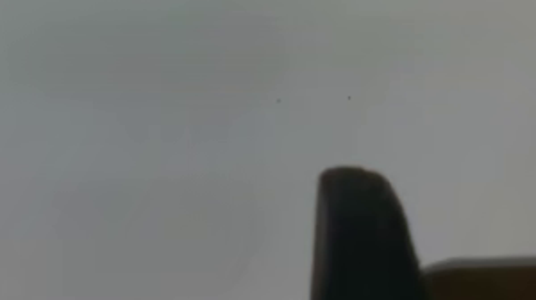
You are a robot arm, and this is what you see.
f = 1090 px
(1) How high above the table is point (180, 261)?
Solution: 0.0 centimeters.
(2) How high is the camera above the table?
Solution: 45.6 centimeters.
